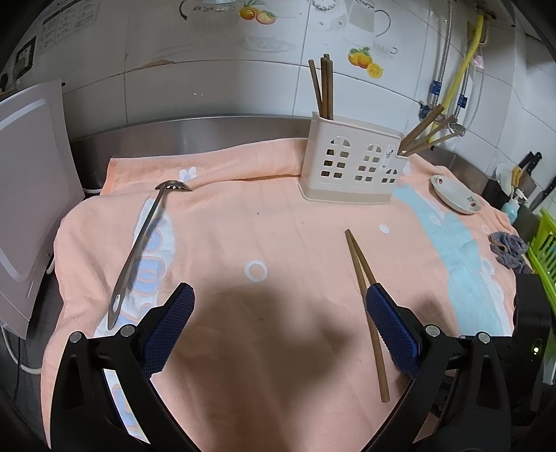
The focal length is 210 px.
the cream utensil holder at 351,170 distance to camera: 33.4 cm
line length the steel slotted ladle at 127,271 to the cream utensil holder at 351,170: 35.3 cm
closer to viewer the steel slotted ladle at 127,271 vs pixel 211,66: The steel slotted ladle at 127,271
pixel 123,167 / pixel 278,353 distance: 38.9 cm
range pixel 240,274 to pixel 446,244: 37.9 cm
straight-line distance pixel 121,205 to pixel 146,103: 20.1 cm
